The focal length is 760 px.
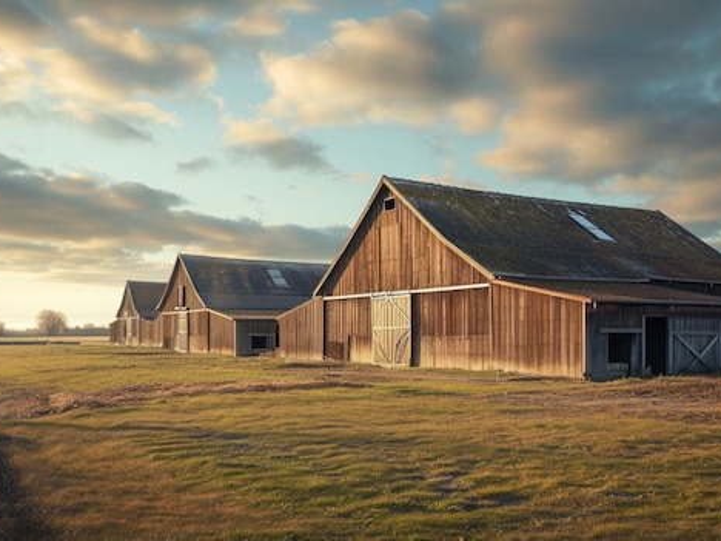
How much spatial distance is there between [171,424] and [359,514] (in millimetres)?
9885

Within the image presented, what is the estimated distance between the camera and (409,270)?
132 feet

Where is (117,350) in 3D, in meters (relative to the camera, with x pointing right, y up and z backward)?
(-23.70, -7.83, -74.94)

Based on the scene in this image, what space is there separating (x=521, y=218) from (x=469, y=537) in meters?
35.4

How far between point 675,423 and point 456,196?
27491 millimetres

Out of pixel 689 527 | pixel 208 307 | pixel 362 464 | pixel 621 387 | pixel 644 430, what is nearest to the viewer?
pixel 689 527

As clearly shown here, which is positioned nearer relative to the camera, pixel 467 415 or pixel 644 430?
pixel 644 430

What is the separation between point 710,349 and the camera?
106 feet

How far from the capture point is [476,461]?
44.1 ft

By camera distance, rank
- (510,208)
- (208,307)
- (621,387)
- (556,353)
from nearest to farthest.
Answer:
(621,387) < (556,353) < (510,208) < (208,307)

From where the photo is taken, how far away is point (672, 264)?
42.8 meters

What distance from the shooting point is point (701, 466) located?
493 inches

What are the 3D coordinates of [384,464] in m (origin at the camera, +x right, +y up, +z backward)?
(0.42, -3.43, -13.38)

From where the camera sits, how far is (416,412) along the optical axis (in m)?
20.3

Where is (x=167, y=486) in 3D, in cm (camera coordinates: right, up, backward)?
(-322, -360, -1276)

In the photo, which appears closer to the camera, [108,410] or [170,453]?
[170,453]

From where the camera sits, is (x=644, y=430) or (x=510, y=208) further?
(x=510, y=208)

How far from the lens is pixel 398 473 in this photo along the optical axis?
12689mm

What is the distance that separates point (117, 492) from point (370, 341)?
31.1 metres

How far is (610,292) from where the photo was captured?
107 ft

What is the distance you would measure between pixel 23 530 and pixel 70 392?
19.0 metres

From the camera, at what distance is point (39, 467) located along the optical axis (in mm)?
14811

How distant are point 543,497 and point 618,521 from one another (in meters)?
1.40
